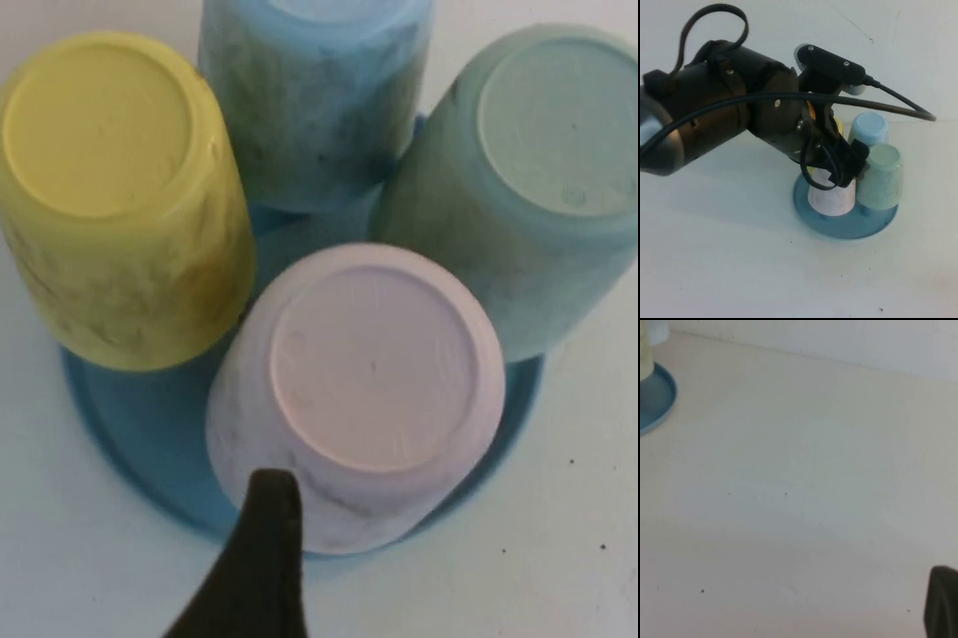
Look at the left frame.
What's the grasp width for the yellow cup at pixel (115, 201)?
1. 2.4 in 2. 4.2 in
1. 2.4 in
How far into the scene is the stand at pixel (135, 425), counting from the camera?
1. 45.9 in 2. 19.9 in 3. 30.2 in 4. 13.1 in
4. 13.1 in
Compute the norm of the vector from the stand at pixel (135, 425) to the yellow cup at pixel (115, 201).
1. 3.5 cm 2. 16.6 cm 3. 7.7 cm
2. 16.6 cm
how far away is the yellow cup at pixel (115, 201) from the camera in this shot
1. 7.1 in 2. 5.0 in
1. 7.1 in
